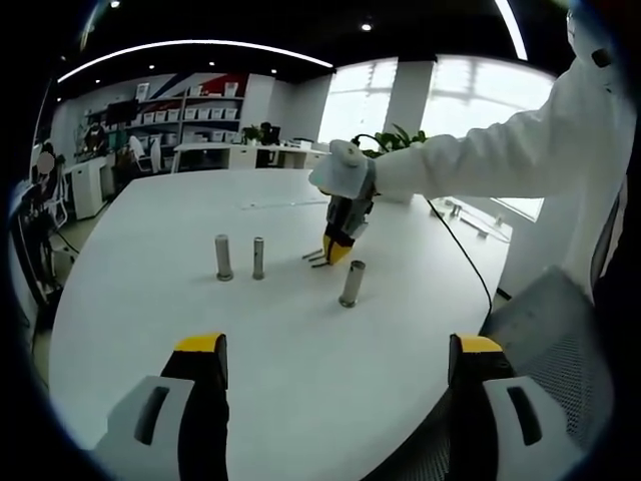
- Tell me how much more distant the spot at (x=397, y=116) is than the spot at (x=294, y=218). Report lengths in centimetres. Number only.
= 204.2
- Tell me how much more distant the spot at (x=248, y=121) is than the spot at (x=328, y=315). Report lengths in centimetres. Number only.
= 415.2
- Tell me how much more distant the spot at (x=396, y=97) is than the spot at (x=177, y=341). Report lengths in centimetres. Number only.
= 232.2
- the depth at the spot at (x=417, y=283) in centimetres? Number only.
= 37.1
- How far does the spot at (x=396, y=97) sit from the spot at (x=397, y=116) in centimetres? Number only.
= 33.4
